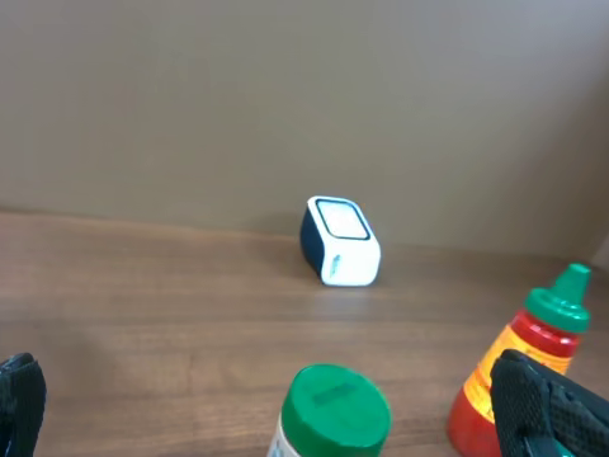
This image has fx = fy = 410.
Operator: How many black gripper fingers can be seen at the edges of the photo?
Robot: There are two black gripper fingers.
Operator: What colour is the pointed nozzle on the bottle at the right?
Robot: The nozzle is green.
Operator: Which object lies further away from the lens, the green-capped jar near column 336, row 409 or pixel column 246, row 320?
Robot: Pixel column 246, row 320.
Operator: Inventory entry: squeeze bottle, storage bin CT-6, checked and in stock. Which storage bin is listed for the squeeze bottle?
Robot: The squeeze bottle is listed in storage bin CT-6.
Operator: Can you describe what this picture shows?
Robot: A gripper's two black fingers frame a wooden surface holding a red bottle with a green pointed top, a container with a green lid, and a small white and dark blue device near a plain wall.
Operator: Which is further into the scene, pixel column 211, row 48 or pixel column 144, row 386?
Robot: Pixel column 211, row 48.
